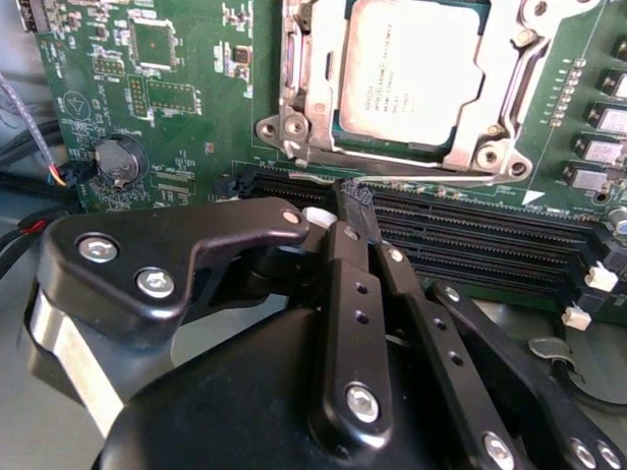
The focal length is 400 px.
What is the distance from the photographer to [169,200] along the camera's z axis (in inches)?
7.37

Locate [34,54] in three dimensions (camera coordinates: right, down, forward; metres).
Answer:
(-0.125, -0.081, 0.178)

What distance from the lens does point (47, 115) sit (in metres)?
0.193

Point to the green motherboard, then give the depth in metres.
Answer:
(175, 91), 0.157 metres

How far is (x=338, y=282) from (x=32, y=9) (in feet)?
0.511

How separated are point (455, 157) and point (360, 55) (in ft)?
0.157

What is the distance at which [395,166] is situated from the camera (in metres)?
0.151

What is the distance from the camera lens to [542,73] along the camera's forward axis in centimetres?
12.7

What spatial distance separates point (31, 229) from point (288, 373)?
0.167m

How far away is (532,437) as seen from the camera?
0.279 feet

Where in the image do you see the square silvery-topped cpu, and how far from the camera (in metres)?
(409,70), 0.128 metres

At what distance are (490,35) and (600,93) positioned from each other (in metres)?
0.042

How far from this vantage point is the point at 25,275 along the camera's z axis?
0.558 feet

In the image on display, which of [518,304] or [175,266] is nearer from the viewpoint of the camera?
[175,266]

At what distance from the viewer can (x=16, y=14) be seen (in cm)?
16.9

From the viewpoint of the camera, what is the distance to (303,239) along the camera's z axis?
11.3 centimetres

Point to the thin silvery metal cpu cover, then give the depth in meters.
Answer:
(501, 91), 0.127 meters

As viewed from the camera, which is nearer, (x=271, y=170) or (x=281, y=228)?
(x=281, y=228)

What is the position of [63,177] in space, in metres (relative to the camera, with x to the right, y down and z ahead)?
(-0.106, -0.025, 0.171)

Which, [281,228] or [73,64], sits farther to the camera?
[73,64]
